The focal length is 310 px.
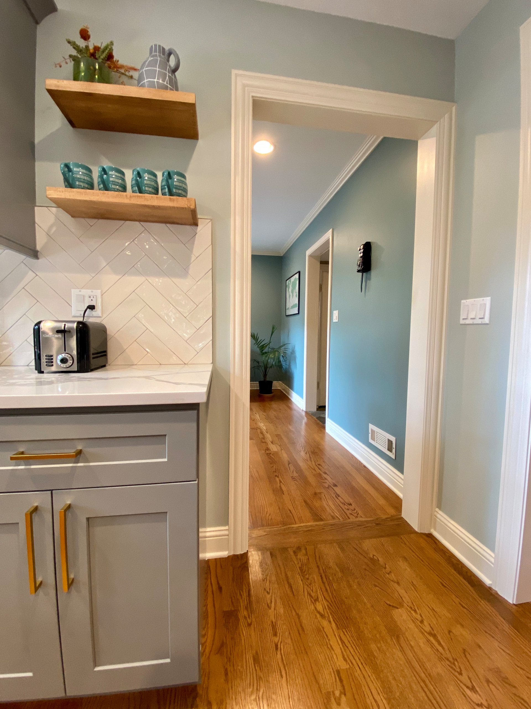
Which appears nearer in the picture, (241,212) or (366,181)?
(241,212)

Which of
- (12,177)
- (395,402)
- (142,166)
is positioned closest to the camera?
(12,177)

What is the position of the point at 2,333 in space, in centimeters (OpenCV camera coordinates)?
(-104, -8, 124)

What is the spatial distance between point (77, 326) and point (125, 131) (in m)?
0.83

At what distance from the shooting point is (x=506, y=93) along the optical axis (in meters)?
1.24

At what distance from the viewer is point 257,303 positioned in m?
5.54

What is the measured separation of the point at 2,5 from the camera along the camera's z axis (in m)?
1.01

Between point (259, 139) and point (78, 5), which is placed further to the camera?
point (259, 139)

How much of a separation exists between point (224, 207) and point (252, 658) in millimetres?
1648

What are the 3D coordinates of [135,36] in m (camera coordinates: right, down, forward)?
(-0.52, -1.27, 1.25)

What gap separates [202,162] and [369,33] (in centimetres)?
96

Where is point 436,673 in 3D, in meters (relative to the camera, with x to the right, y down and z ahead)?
(0.53, 0.98, 0.97)

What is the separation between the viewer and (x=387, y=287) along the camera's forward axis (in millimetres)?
2127

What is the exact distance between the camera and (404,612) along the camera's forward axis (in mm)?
1179

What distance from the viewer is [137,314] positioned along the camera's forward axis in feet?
4.40

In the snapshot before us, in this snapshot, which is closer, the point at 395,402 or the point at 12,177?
the point at 12,177

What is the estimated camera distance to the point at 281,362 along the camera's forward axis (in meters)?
5.43

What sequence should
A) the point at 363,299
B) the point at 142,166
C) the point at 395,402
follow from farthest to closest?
the point at 363,299 → the point at 395,402 → the point at 142,166

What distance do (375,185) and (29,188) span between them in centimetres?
209

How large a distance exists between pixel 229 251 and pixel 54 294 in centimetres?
73

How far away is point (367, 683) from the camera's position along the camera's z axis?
94 cm

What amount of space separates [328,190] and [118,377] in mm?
2865

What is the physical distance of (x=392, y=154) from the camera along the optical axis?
2.06m
